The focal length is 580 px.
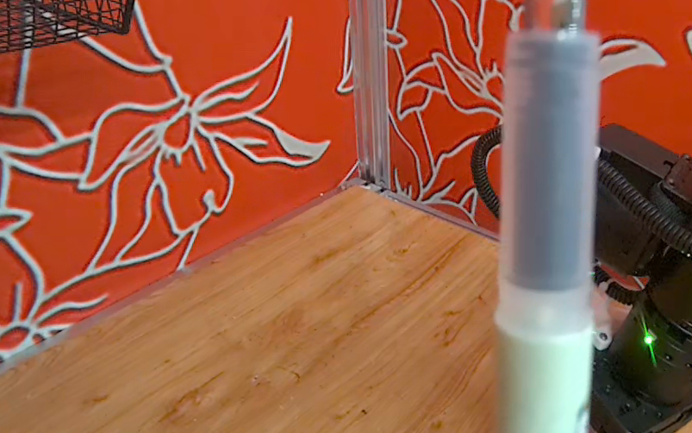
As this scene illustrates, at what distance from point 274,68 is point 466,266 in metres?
0.318

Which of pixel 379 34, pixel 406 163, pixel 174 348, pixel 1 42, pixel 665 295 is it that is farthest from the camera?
pixel 406 163

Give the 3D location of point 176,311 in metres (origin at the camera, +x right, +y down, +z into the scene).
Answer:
(-0.154, 0.089, 0.646)

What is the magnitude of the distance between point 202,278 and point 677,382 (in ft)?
1.693

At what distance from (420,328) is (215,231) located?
29.2cm

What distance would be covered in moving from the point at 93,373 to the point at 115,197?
0.166 metres

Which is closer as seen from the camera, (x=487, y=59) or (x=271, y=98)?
(x=487, y=59)

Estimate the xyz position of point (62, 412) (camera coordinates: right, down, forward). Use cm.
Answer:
(-21.3, 14.9, 55.0)

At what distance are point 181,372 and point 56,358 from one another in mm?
111

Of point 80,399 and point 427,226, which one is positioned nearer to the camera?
point 80,399

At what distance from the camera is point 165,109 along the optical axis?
26.65 inches

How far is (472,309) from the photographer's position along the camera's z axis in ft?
1.975

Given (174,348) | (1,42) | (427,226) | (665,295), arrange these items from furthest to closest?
1. (427,226)
2. (174,348)
3. (1,42)
4. (665,295)

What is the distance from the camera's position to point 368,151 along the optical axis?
0.901 meters

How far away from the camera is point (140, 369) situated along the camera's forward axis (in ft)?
1.907

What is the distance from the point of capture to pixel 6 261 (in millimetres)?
618

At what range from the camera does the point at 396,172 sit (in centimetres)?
90.8

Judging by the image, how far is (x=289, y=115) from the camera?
2.591 ft

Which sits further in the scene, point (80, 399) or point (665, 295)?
point (80, 399)

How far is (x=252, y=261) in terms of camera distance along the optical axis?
2.331 feet

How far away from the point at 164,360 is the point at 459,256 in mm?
315

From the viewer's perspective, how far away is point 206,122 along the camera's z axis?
712 mm

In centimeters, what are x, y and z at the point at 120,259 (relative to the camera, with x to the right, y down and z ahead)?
(-21.4, 4.2, 68.9)
